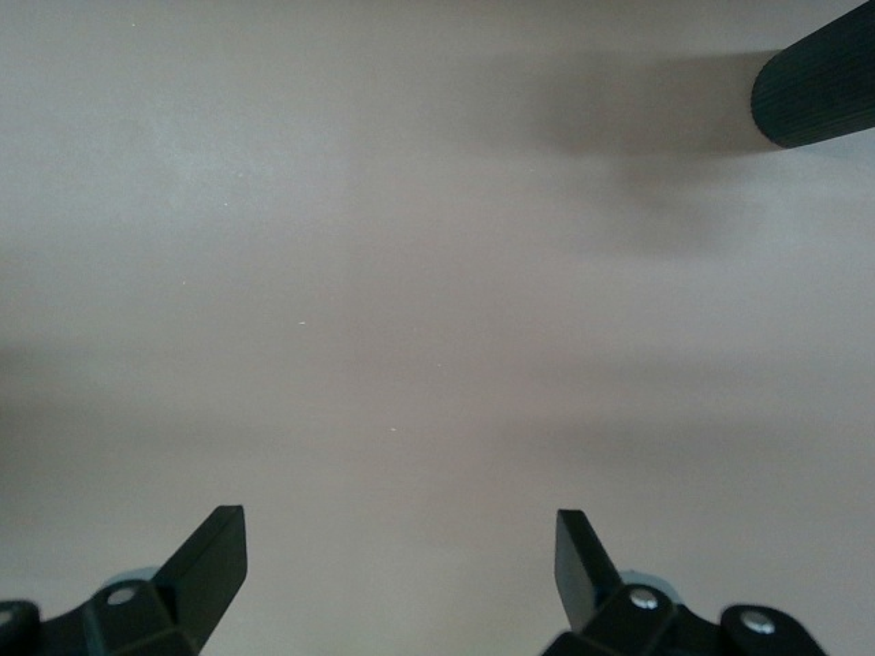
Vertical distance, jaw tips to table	40.3 cm.
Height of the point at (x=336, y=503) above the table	0.0 cm.
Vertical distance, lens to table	55.4 cm.
